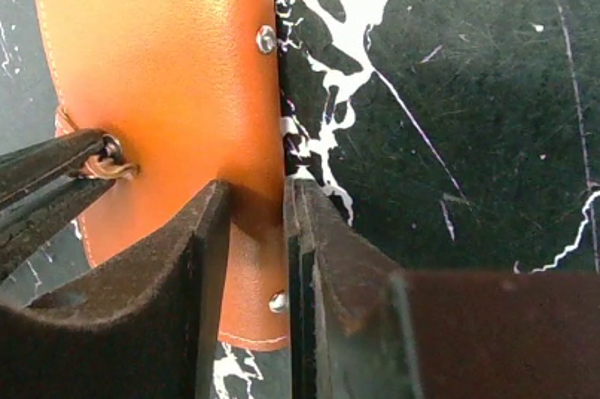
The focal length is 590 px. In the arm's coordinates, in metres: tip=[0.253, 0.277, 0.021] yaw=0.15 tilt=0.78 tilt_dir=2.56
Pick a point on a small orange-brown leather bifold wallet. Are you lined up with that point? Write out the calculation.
Small orange-brown leather bifold wallet: at (160, 66)
Spot straight below the gripper: (256, 190)
Gap right in the picture ≈ -0.025 m
Gap up in the picture ≈ 0.030 m
Picture right, in the arm's axes = (cos(yaw), sin(yaw)) = (cos(0.15), sin(0.15)) = (0.989, 0.149)
Picture up, in the arm's axes = (-sin(yaw), cos(yaw)) = (-0.149, 0.989)
Move = gap right * picture right + gap up * picture up = -0.025 * (0.989, 0.149) + 0.030 * (-0.149, 0.989) = (-0.029, 0.026) m
Goal = tip + move = (0.253, 0.277) + (-0.029, 0.026) = (0.224, 0.303) m
Distance to move = sqrt((-0.029)^2 + 0.026^2) = 0.039 m
Lined up (within 0.02 m)? 0.039 >= 0.02, so no
